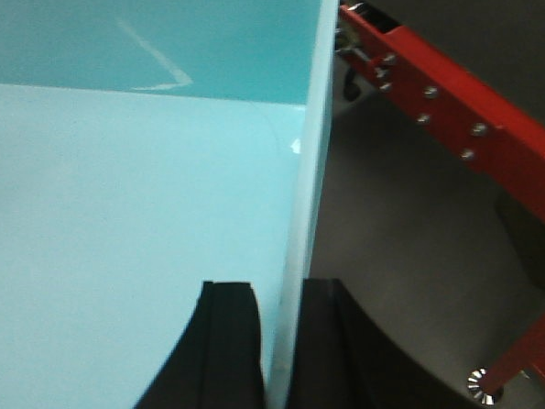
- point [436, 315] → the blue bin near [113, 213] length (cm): 94
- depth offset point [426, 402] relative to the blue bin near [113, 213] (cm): -14
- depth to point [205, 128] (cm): 23
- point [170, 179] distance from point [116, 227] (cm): 3
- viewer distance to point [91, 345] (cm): 20
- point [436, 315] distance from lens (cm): 101
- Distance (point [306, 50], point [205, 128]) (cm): 6
